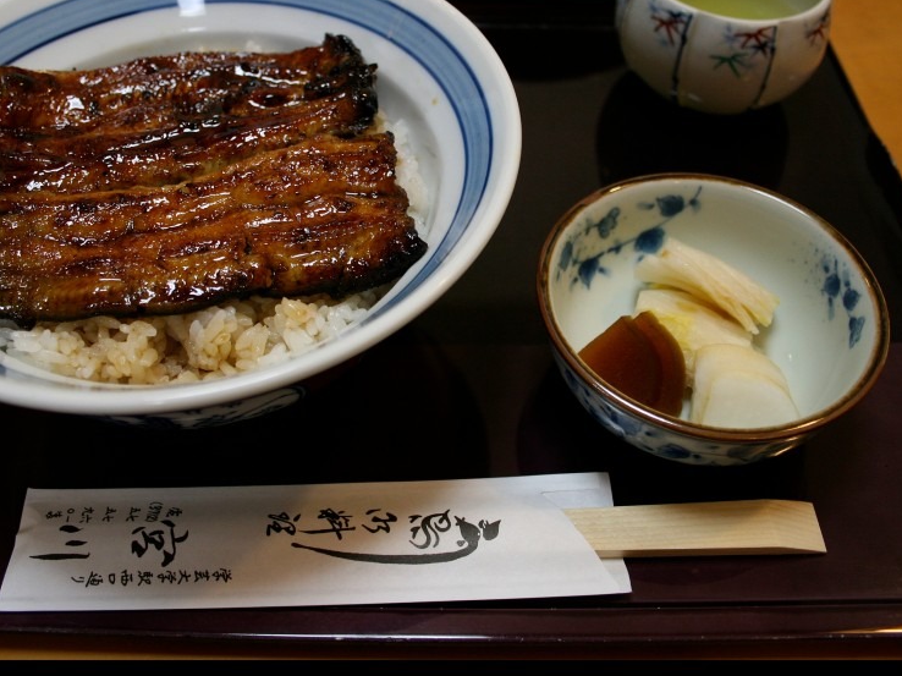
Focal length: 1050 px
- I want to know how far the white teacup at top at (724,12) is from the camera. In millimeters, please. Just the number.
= 413
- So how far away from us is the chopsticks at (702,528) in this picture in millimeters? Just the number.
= 289
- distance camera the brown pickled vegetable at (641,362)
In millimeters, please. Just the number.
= 307
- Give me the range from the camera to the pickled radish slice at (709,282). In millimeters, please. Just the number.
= 330
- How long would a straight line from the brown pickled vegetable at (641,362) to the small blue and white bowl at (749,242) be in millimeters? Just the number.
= 73
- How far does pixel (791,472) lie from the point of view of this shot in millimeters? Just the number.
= 307
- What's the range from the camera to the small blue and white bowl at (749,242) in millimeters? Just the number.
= 351
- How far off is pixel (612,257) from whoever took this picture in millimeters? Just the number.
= 353
